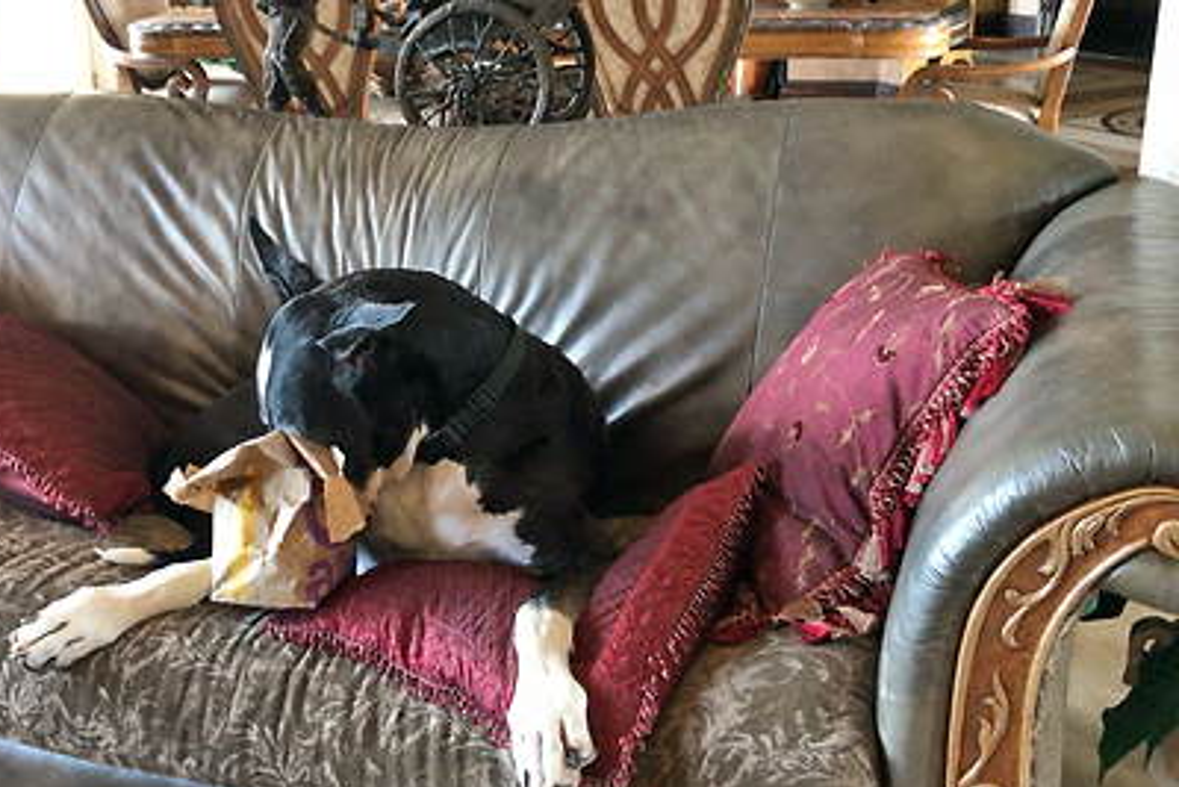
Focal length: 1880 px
Estimate depth: the paper fast food bag @ <275, 520>. Reply in plain English. The depth is 2.41 m.
Let me know the depth of the sofa back cushion @ <490, 219>. Reply in plain English. 3.00 m or so.
How far away does the red throw pillow @ <865, 434> sit from the point where this was shot? Reply in plain English. 2.38 m from the camera.
What depth does the camera see point <113, 526> at? Reply in plain English. Around 2.76 m.
